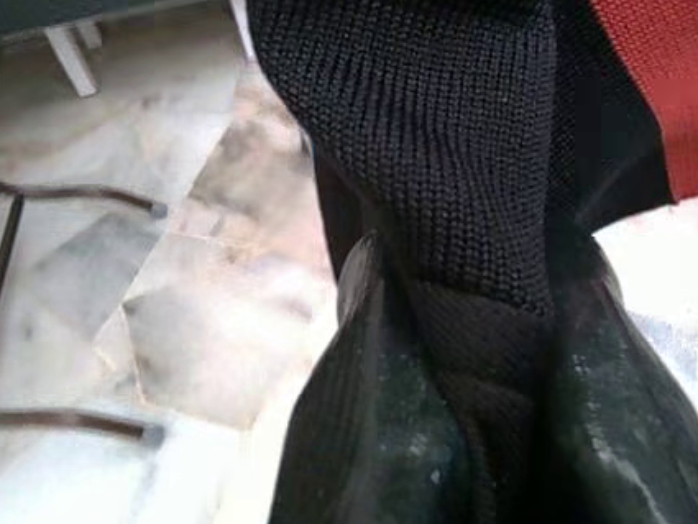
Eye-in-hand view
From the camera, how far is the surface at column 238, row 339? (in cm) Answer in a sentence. It's about 100.0 centimeters away.
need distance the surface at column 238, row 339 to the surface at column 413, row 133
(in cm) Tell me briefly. Estimated: 95.9 centimeters.
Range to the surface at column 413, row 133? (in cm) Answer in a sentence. The depth is 6.3 centimeters.
